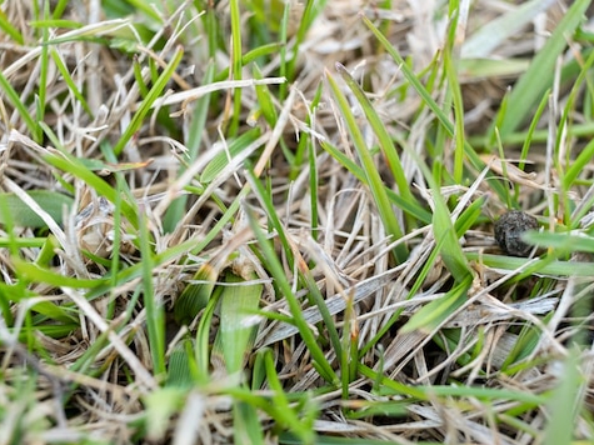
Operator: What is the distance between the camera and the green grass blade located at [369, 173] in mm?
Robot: 214 mm
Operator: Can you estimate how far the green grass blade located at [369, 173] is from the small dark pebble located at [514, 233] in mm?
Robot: 32 mm
